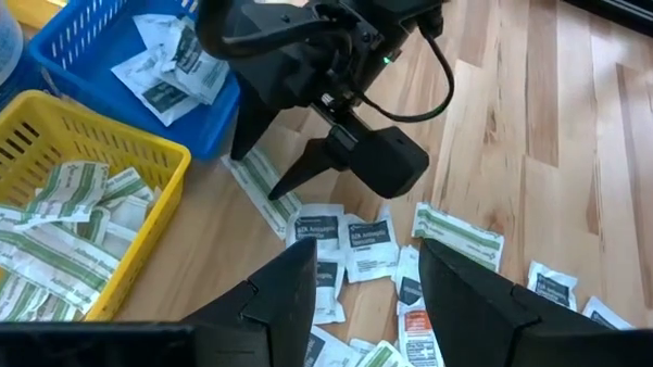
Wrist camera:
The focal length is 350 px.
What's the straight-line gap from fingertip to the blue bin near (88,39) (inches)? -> 11.9 inches
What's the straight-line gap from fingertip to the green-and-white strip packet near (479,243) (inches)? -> 9.1 inches
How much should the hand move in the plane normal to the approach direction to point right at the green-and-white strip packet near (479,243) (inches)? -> right: 4.4 inches, then down: 3.5 inches
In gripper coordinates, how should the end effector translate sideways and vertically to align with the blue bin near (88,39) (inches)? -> left: 8.2 inches, then up: 3.1 inches
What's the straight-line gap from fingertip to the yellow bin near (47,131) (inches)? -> 10.1 inches
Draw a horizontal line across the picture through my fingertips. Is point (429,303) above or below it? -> below
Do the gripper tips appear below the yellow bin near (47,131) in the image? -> yes
